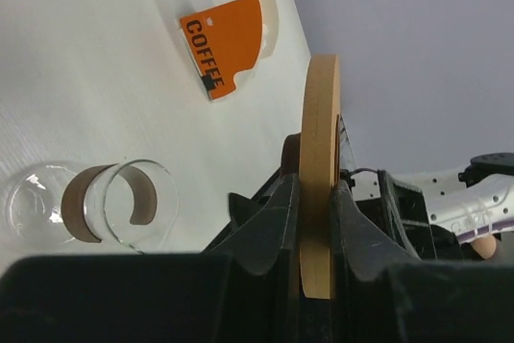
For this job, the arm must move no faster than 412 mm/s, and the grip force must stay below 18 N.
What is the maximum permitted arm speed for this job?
412 mm/s
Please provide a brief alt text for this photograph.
A black gripper holds a light brown piece above a pale table with other items on it.
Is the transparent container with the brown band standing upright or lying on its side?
The transparent container is lying on its side.
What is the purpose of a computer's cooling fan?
It moves air through the computer to carry heat away from its components.
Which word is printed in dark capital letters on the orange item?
Coffee
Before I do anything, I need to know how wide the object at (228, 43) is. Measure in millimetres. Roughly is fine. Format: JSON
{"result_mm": 130}
